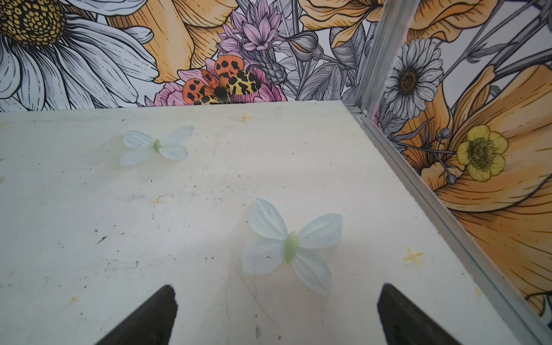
So how far away from us is the surface at column 315, row 110 in this picture? Reply in plain English.
Answer:
Depth: 15.2 inches.
So how far away from us is the surface at column 64, row 115 in this picture? Reply in plain English.
Answer:
Depth: 13.9 inches.
So how far away from us is the surface at column 332, row 264 in this picture? Reply in plain English.
Answer:
Depth: 7.7 inches.
So how far away from us is the surface at column 479, row 315 in this picture? Reply in plain English.
Answer:
Depth: 6.7 inches.
